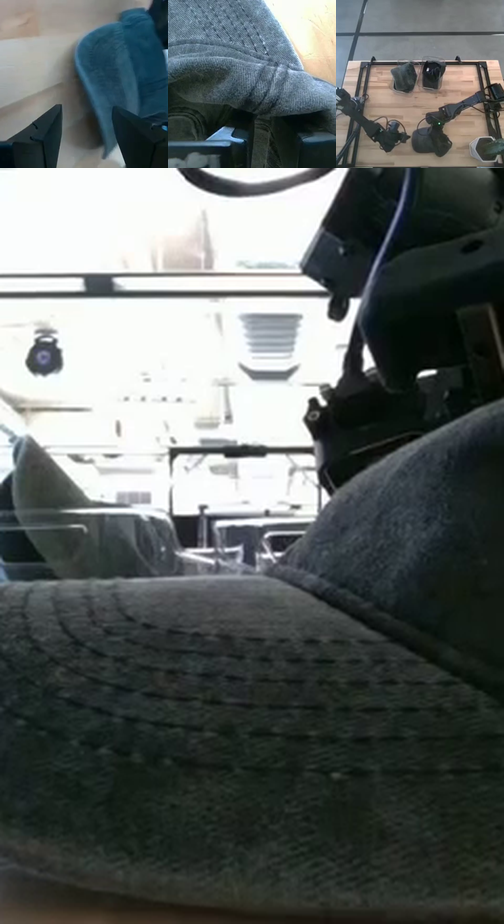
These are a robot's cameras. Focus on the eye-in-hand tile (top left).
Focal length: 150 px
Quick sanity check: is the cap @ (125, 79) closer than 170 millimetres to the end effector tips? Format: JSON

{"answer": true}

